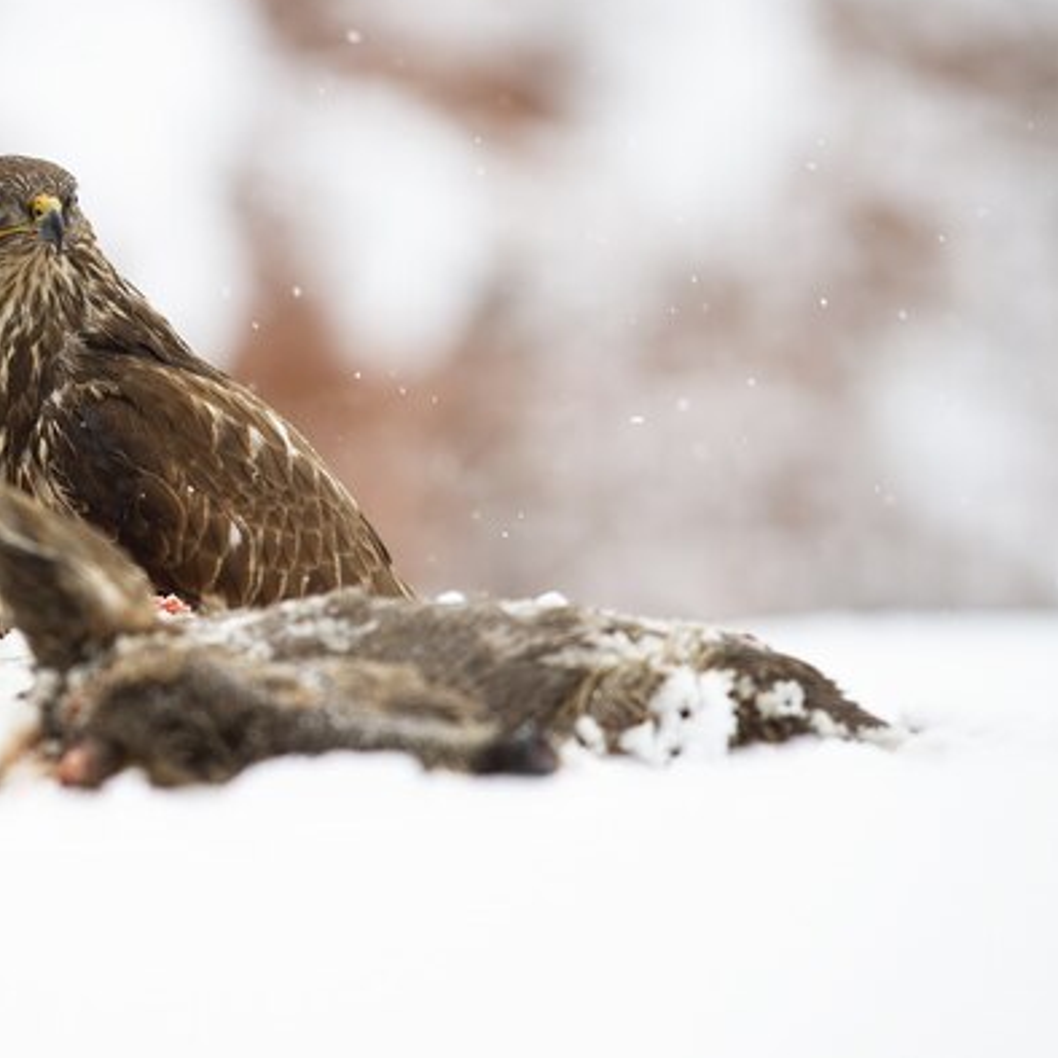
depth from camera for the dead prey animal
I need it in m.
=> 1.29
